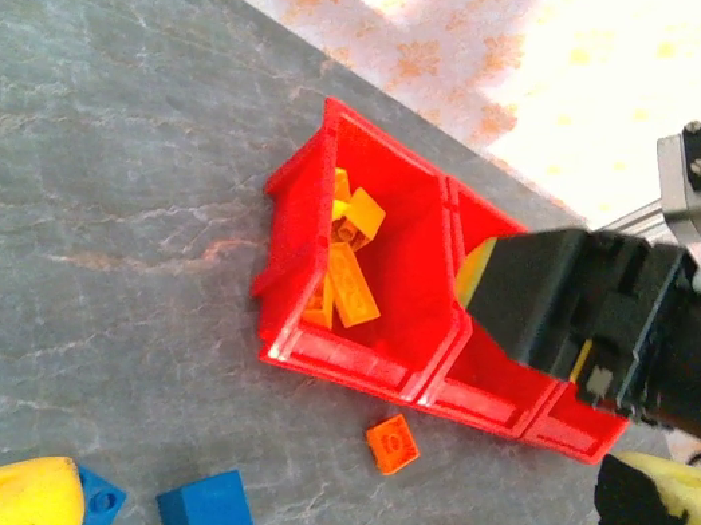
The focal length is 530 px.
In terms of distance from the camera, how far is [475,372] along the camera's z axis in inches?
18.35

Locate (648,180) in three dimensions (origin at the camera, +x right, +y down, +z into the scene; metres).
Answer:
(0.435, -0.120, 0.792)

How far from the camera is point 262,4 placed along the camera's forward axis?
20.14 inches

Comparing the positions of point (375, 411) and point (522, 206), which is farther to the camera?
point (522, 206)

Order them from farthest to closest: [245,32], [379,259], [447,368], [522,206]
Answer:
[522,206] > [245,32] > [379,259] > [447,368]

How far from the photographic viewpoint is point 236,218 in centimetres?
37.1

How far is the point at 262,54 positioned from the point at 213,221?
0.646ft

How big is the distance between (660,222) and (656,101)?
23.9 cm

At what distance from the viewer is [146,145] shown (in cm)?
34.7

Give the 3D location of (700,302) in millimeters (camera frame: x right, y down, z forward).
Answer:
(131, 15, 201)

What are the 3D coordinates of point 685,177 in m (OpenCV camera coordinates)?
(0.137, -0.035, 0.222)

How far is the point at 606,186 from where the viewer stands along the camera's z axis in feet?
2.623

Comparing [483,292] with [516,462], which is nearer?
[483,292]

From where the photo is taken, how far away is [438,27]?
563 mm

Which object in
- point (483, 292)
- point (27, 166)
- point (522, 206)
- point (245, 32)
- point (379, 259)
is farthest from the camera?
point (522, 206)

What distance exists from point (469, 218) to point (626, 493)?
15.18 inches

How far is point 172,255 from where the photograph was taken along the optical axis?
32.4 centimetres

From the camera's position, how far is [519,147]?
72.3 cm

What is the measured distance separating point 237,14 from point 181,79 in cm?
12.2

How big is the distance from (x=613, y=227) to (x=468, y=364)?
0.545m

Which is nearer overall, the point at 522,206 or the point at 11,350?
the point at 11,350

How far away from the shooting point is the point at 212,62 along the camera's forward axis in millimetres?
425
